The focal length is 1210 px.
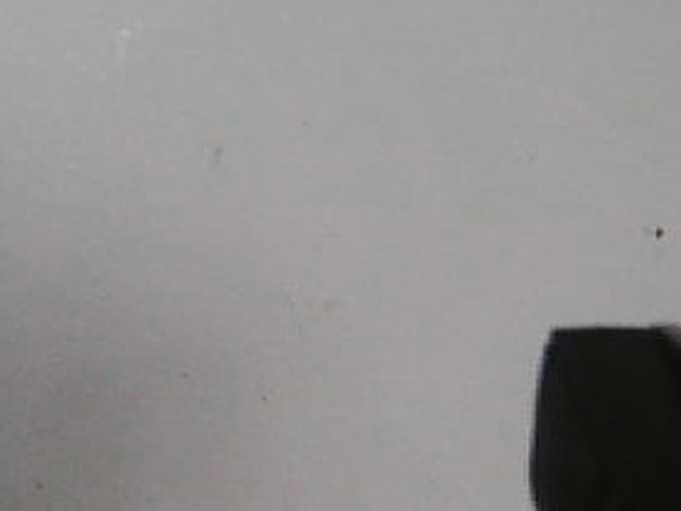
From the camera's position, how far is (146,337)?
37.4cm

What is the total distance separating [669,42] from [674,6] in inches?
0.63

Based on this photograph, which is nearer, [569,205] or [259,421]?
[259,421]

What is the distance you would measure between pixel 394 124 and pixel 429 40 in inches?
1.43

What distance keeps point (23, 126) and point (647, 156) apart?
0.213 meters

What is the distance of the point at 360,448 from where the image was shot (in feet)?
1.236

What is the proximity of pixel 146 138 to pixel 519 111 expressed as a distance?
13.0 centimetres

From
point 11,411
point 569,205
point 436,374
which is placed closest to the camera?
point 11,411

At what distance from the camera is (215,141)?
39.9cm

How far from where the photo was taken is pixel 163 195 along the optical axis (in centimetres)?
38.9

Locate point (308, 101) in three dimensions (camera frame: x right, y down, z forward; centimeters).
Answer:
(-1.1, -5.2, 41.0)

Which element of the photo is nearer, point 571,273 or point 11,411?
point 11,411

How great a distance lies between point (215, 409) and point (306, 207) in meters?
0.072

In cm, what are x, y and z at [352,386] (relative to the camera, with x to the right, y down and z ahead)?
(0.3, 4.0, 38.2)

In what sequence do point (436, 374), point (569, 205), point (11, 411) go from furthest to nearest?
point (569, 205) → point (436, 374) → point (11, 411)

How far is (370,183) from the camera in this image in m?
0.405

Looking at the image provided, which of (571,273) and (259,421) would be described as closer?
(259,421)

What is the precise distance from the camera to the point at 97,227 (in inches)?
15.02

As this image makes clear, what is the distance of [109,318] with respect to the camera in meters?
0.373

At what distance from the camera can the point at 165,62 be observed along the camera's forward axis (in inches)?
15.92

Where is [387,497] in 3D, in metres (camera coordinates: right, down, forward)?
(0.013, 0.070, 0.373)

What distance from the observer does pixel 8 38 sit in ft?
1.299

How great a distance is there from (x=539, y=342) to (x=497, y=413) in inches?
1.07
